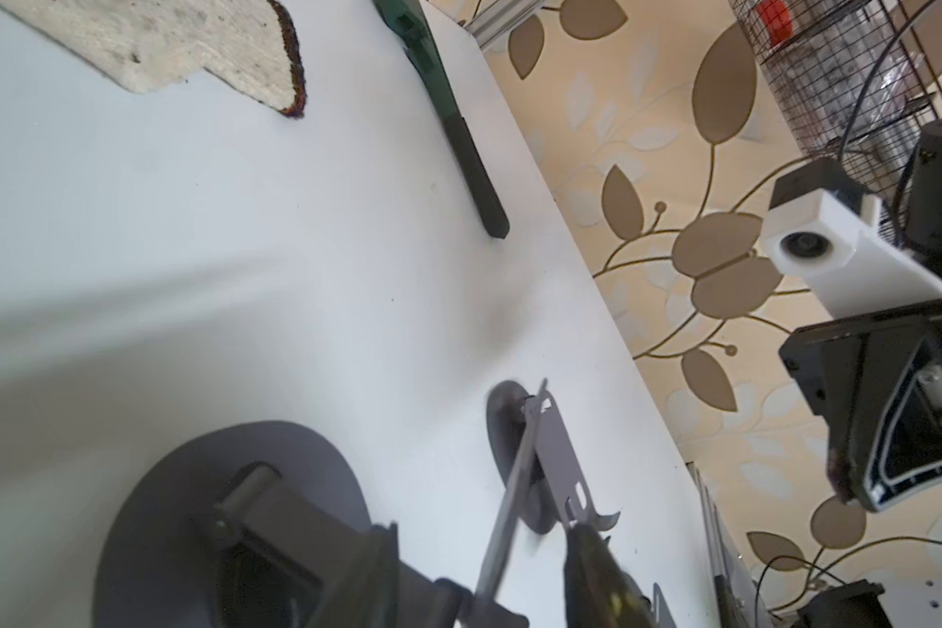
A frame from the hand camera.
gripper has to go left to reach the dark green pipe wrench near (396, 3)? Return a boolean.
True
Along the gripper's forward direction, how far do the fingertips have left to the dark green pipe wrench? Tell me briefly.
Still 37.8 cm.
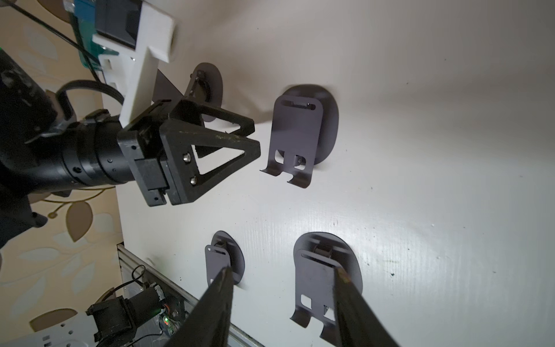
gripper has to go left to reach the grey round-based metal phone stand near (222, 252)? Return a boolean.
True
Along the gripper's forward direction, how far do the fingertips have left to the grey round-based metal phone stand near (222, 252)? Tell me briefly.
Still 16.4 cm.
